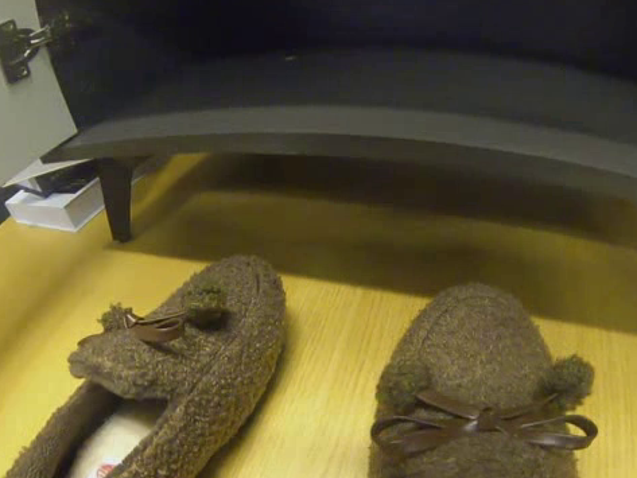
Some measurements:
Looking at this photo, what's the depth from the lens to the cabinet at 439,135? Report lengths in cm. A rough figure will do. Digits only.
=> 18
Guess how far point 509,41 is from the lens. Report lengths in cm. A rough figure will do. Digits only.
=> 33
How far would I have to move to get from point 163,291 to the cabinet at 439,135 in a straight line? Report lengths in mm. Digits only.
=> 207
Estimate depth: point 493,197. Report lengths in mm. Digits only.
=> 326
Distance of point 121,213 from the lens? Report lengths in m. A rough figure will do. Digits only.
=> 0.32
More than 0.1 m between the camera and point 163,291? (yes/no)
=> yes
